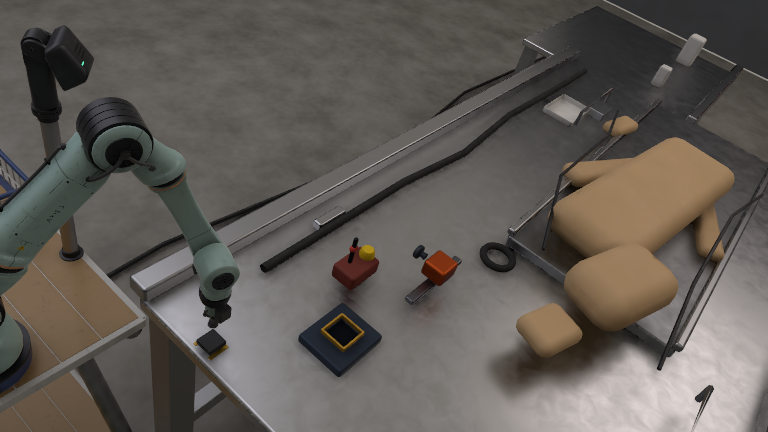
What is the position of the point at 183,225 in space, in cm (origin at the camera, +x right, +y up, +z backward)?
(-40.2, -1.9, -118.5)

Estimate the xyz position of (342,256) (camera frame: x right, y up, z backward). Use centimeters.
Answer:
(-12.4, -12.1, -176.4)

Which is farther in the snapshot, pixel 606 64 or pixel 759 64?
pixel 759 64

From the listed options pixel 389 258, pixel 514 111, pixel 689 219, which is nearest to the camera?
pixel 389 258

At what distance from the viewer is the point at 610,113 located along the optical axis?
2.873 meters

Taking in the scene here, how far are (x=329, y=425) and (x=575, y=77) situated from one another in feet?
7.631

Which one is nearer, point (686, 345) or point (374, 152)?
point (686, 345)

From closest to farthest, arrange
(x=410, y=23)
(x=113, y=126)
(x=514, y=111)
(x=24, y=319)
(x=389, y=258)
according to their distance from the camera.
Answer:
(x=113, y=126)
(x=24, y=319)
(x=389, y=258)
(x=514, y=111)
(x=410, y=23)

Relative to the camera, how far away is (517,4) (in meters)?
6.136

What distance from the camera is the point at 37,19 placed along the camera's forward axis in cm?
385.7

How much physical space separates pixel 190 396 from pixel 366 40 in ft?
11.641

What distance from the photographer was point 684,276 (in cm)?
200.2

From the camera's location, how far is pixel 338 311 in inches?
62.17

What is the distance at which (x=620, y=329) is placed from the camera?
1637 mm

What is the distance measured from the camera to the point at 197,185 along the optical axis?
307.3cm

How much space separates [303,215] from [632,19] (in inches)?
239.74

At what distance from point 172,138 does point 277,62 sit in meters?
1.163

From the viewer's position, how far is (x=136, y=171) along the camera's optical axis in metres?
1.030

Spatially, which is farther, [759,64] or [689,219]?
[759,64]

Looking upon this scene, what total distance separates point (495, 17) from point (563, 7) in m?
1.140

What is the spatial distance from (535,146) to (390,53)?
246.7cm

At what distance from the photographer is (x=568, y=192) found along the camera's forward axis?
220.9 cm

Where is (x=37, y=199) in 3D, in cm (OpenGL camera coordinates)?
(-56.5, 2.7, -96.3)
